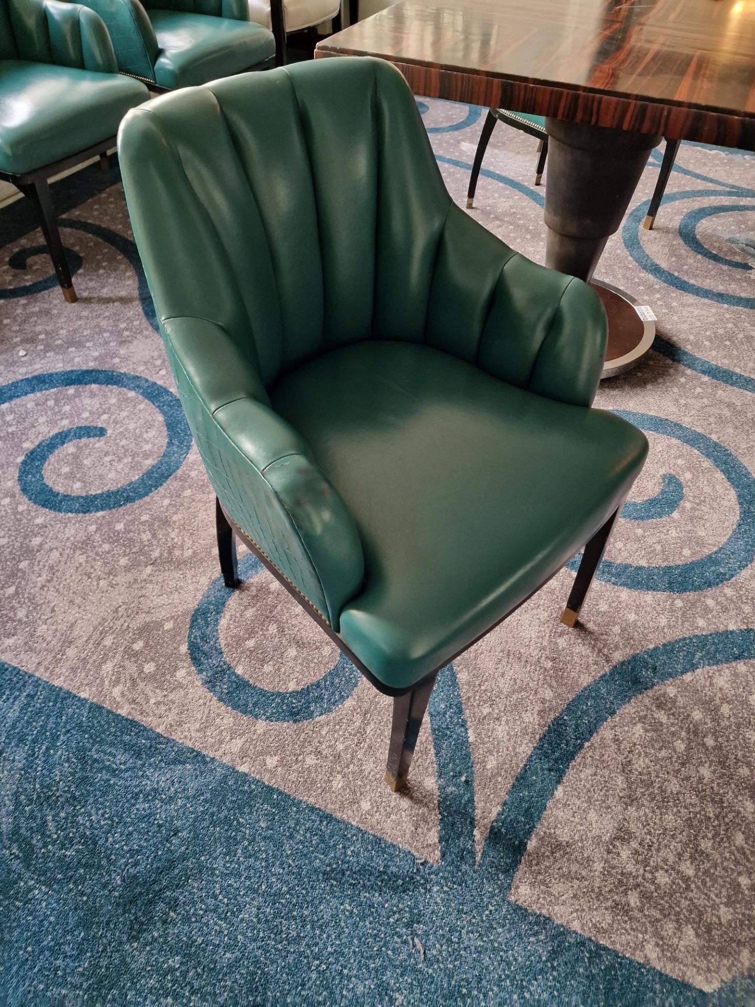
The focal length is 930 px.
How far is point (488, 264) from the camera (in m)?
1.31
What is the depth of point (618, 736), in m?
1.37
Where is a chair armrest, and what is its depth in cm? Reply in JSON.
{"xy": [265, 469], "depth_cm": 100.3}
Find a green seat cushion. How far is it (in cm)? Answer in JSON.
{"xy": [449, 492], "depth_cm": 115.9}
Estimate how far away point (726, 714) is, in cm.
139.3
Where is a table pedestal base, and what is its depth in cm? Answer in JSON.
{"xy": [595, 217], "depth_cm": 178.9}
